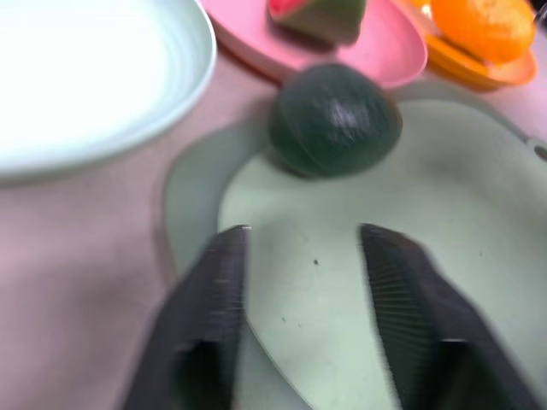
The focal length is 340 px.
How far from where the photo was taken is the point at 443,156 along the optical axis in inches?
9.39

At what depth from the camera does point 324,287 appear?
15.1cm

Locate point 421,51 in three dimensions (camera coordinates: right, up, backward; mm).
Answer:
(118, 123, -266)

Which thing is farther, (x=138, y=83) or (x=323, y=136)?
(x=138, y=83)

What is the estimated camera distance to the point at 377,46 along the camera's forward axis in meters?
0.285

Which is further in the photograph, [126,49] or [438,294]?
[126,49]

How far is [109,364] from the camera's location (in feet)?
0.373

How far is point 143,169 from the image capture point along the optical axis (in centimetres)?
15.6

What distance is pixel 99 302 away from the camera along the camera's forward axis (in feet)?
0.401

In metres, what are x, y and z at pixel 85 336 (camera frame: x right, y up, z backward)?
(-0.065, -0.045, -0.116)

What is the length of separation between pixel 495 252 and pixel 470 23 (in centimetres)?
23.8

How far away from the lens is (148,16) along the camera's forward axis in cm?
20.4

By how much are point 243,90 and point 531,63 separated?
0.335m

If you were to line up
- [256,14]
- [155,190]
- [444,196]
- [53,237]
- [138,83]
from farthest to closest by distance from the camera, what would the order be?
[256,14] → [444,196] → [138,83] → [155,190] → [53,237]

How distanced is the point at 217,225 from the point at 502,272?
0.171m

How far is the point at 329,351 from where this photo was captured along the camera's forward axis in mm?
135

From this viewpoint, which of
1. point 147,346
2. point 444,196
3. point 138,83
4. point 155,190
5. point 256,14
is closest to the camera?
point 147,346

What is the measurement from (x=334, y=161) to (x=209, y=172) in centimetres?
6.0

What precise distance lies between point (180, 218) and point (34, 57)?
115 millimetres

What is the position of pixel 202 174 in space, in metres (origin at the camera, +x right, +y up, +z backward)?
(-0.034, 0.015, -0.162)

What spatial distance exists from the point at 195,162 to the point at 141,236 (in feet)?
0.149

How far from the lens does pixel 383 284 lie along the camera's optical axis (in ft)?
0.282

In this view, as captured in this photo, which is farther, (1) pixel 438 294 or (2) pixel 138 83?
(2) pixel 138 83
